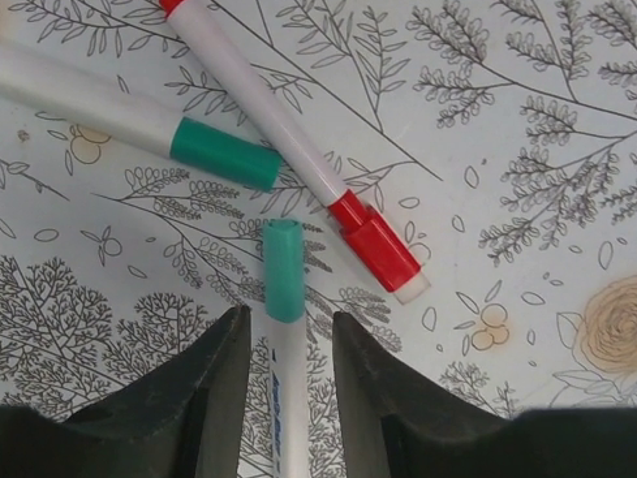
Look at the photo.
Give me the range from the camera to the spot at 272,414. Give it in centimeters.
The depth is 17.5 centimeters.

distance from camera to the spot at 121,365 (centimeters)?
I'd say 16.8 centimeters.

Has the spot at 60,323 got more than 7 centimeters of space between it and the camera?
Yes.

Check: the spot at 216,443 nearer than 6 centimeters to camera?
No.

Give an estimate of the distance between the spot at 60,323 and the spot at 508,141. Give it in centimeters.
They're about 15.4 centimeters apart.

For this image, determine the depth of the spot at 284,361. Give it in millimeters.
Around 166 millimeters.

